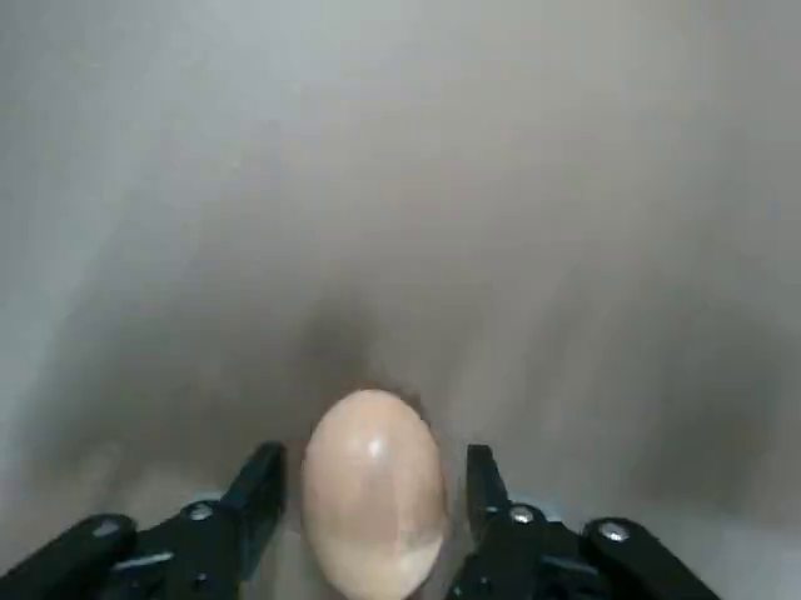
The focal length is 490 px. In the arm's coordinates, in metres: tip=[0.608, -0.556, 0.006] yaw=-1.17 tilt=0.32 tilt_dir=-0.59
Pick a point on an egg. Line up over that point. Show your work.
Egg: at (373, 481)
Going straight down, the gripper lands at: (376, 464)
Gap right in the image ≈ -0.008 m
Gap up in the image ≈ 0.005 m, ignoring height (the point only appears below the landing spot because of the viewpoint)
Image right, in the arm's axes = (cos(yaw), sin(yaw)) = (cos(-1.17), sin(-1.17)) = (0.390, -0.921)
Image up, in the arm's axes = (-sin(yaw), cos(yaw)) = (0.921, 0.390)
Move = gap right * image right + gap up * image up = -0.008 * (0.390, -0.921) + 0.005 * (0.921, 0.390) = (0.001, 0.009) m
New position = tip + move = (0.608, -0.556) + (0.001, 0.009) = (0.609, -0.547) m
Length of the move = sqrt(0.001^2 + 0.009^2) = 0.009 m
Lined up already (within 0.02 m)? 0.009 < 0.02, so yes
